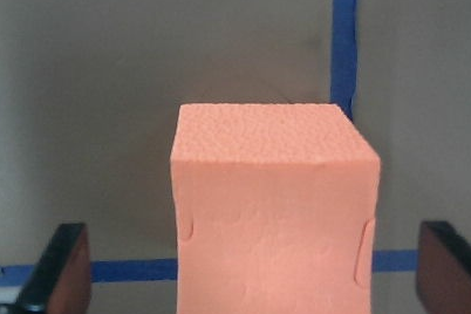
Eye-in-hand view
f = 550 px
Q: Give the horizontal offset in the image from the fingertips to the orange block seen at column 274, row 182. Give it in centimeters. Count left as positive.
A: -0.6
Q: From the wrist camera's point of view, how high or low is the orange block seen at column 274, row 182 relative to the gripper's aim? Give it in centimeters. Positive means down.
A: -1.7
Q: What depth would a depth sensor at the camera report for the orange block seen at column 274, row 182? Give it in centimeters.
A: 15.6
